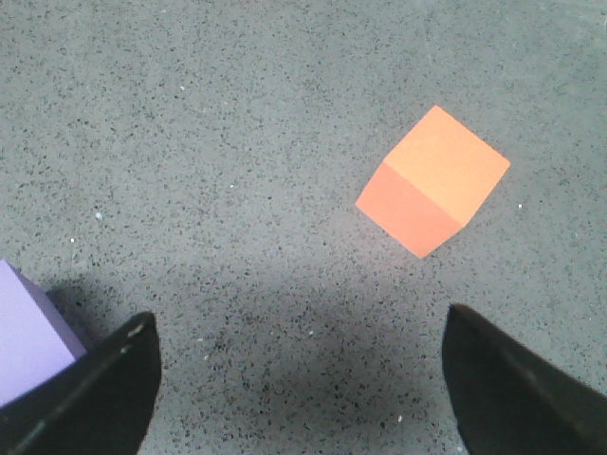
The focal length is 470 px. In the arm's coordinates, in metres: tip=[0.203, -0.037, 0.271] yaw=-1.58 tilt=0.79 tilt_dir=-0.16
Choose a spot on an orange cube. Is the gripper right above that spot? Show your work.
Orange cube: at (434, 179)
Going straight down, the gripper lands at: (267, 392)
Offset right in the image ≈ 0.092 m
Offset up in the image ≈ 0.113 m
Image right, in the arm's axes = (cos(yaw), sin(yaw)) = (cos(-1.58), sin(-1.58)) = (-0.009, -1.000)
Image up, in the arm's axes = (-sin(yaw), cos(yaw)) = (1.000, -0.009)
Move = offset right * image right + offset up * image up = 0.092 * (-0.009, -1.000) + 0.113 * (1.000, -0.009) = (0.112, -0.093) m
Target = tip + move = (0.203, -0.037) + (0.112, -0.093) = (0.315, -0.130) m
Distance to move = sqrt(0.112^2 + (-0.093)^2) = 0.146 m
Lined up (within 0.02 m)? 0.146 >= 0.02, so no
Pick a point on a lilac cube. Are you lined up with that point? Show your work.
Lilac cube: at (39, 345)
Going straight down, the gripper lands at: (267, 392)
Offset right in the image ≈ -0.102 m
Offset up in the image ≈ 0.015 m
Image right, in the arm's axes = (cos(yaw), sin(yaw)) = (cos(-1.58), sin(-1.58)) = (-0.009, -1.000)
Image up, in the arm's axes = (-sin(yaw), cos(yaw)) = (1.000, -0.009)
Move = offset right * image right + offset up * image up = -0.102 * (-0.009, -1.000) + 0.015 * (1.000, -0.009) = (0.016, 0.102) m
Target = tip + move = (0.203, -0.037) + (0.016, 0.102) = (0.219, 0.065) m
Distance to move = sqrt(0.016^2 + 0.102^2) = 0.103 m
Lined up (within 0.02 m)? 0.103 >= 0.02, so no
